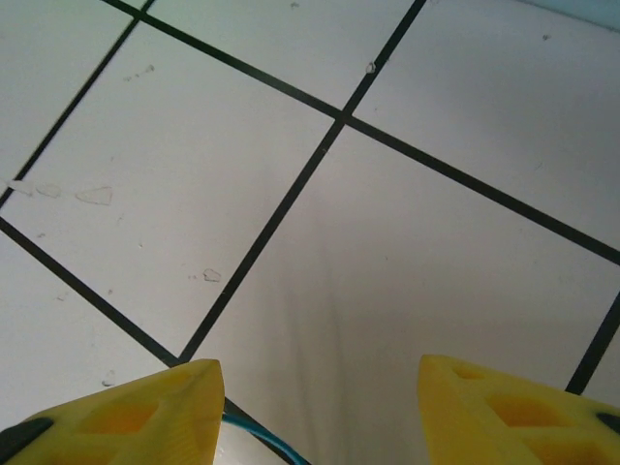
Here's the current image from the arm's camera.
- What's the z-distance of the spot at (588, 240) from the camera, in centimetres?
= 11.1
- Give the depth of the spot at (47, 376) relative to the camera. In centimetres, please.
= 13.0
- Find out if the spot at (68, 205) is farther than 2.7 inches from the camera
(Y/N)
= Y
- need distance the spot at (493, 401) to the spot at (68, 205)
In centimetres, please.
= 15.1
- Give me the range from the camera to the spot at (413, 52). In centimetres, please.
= 13.3
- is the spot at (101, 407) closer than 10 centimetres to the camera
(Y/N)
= Y
